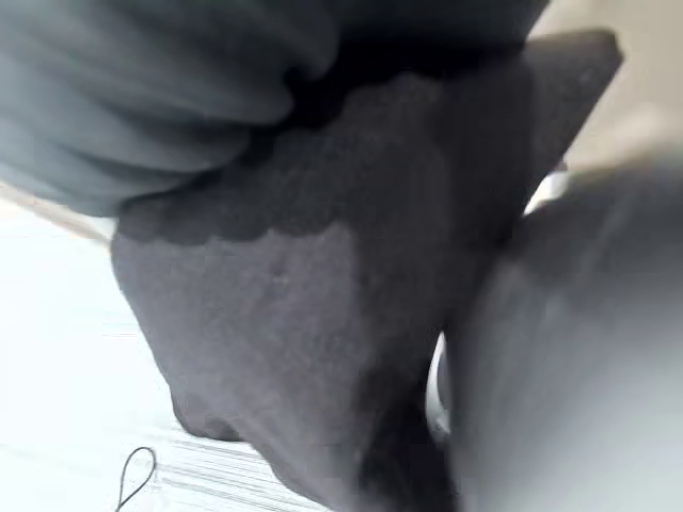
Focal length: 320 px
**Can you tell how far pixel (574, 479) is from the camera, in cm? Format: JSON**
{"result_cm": 6.3}

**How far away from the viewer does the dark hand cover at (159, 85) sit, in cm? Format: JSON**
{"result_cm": 5.0}

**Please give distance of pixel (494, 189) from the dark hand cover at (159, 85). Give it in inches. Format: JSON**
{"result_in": 2.8}

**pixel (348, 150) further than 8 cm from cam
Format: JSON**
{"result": false}

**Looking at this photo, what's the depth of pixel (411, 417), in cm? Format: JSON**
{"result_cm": 8.5}

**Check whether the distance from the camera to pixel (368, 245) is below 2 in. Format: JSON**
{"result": false}

